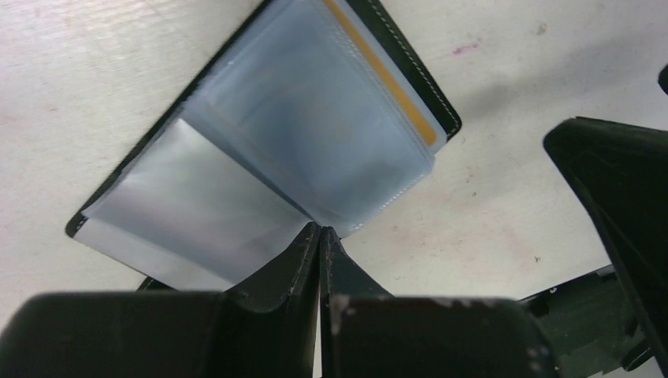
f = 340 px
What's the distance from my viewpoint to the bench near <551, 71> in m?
0.174 metres
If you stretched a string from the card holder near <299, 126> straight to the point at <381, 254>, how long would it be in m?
0.099 metres
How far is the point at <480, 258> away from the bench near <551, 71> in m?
0.120 metres
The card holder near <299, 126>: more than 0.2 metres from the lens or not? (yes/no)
no
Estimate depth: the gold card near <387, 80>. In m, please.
0.141 metres
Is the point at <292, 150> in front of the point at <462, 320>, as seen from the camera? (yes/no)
no
